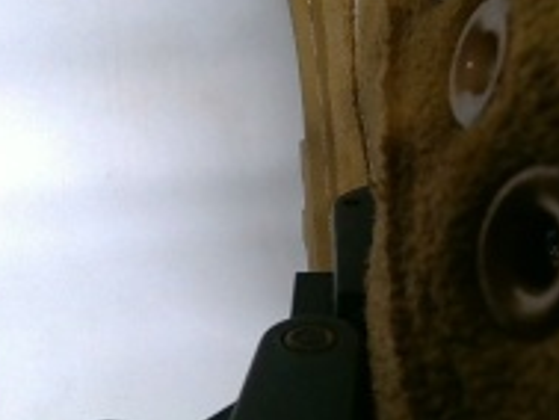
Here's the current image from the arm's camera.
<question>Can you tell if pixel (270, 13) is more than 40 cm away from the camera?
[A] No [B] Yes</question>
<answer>[A]</answer>
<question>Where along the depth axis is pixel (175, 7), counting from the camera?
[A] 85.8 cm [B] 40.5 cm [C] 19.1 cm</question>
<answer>[C]</answer>
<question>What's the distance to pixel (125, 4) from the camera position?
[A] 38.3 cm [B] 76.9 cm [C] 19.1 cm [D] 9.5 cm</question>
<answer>[C]</answer>
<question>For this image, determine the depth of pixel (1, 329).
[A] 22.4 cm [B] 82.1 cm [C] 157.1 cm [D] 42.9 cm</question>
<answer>[A]</answer>
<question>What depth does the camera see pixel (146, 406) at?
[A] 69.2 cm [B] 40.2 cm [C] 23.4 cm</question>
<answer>[C]</answer>
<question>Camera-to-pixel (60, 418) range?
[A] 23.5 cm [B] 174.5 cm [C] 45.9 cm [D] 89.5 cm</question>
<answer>[A]</answer>
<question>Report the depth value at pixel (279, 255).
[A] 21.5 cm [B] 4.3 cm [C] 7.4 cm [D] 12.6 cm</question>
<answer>[A]</answer>
